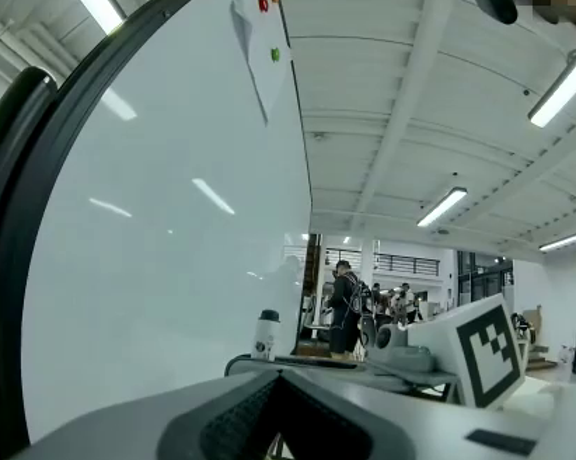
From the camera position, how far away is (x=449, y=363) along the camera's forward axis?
0.282 feet

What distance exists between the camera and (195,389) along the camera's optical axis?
0.07 meters

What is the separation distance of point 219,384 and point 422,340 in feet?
0.42

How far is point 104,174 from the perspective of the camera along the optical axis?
97 millimetres

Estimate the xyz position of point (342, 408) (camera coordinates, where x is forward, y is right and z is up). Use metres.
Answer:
(0.056, 0.020, -0.061)

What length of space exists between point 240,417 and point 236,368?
5.7 cm

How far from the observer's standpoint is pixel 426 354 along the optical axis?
103mm

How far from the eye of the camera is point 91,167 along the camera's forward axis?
8.8 centimetres

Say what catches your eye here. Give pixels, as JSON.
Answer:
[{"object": "whiteboard", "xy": [168, 236]}]

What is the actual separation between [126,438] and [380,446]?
0.07 meters

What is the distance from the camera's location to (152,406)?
5.0 cm

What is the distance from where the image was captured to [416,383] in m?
0.09

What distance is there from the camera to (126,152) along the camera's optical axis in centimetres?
11.0

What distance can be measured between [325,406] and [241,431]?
3.6 centimetres

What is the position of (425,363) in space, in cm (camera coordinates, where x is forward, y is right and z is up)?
(9.9, 8.5, -7.7)

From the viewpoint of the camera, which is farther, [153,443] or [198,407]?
[198,407]
